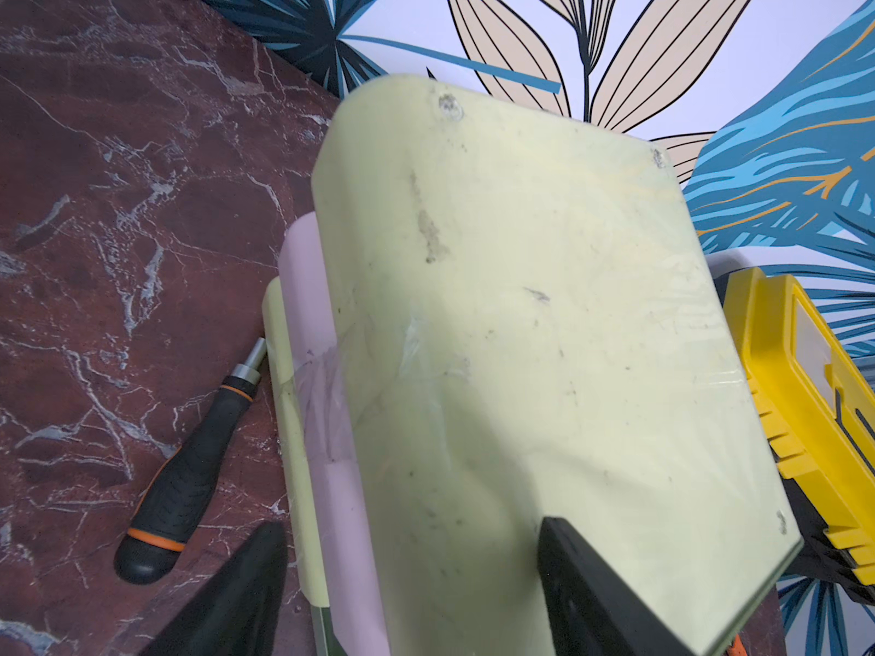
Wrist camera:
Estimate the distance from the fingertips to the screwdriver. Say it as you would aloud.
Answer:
nineteen centimetres
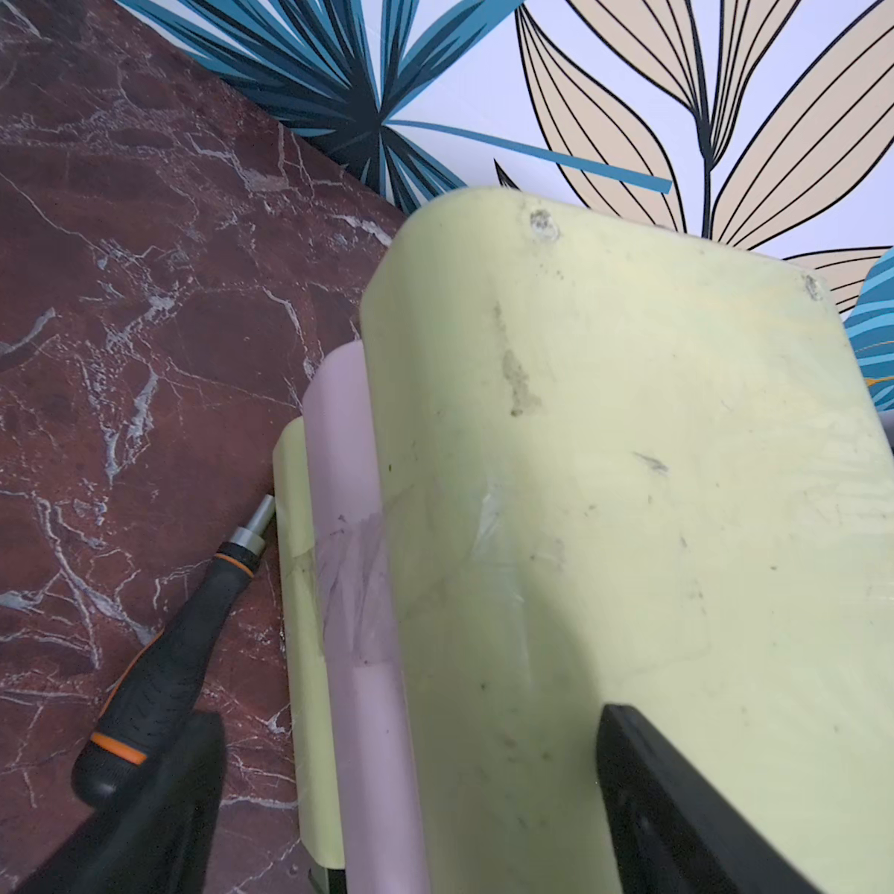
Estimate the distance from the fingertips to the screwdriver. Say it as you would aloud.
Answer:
nineteen centimetres
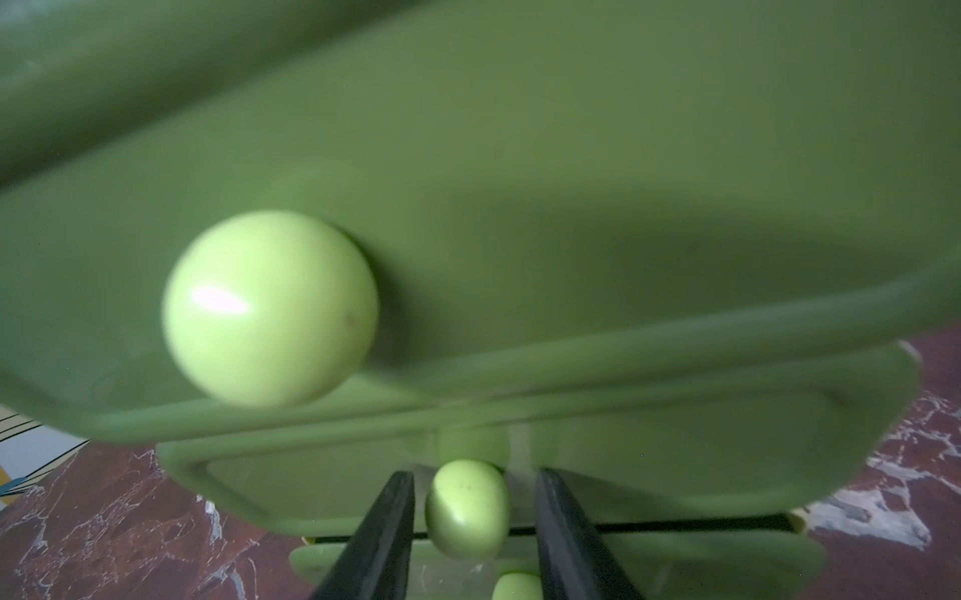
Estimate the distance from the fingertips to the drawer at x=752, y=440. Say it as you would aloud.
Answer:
seven centimetres
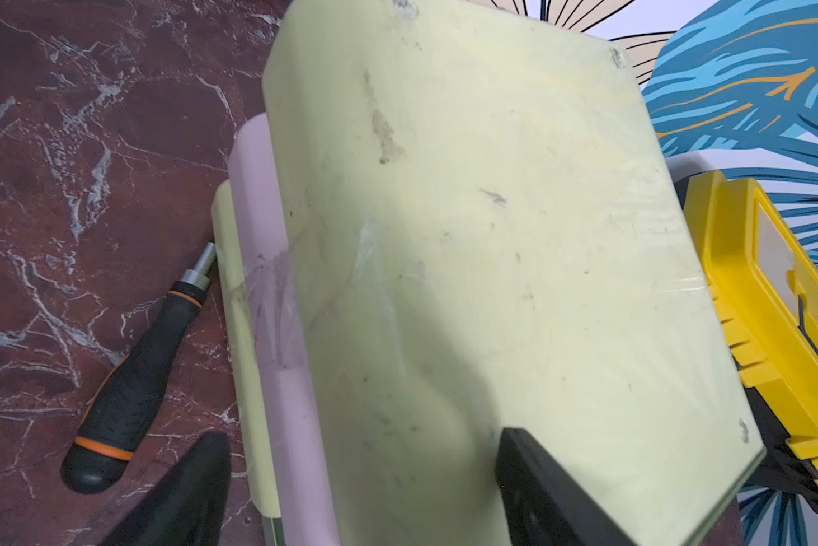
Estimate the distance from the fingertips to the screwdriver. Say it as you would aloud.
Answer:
nineteen centimetres
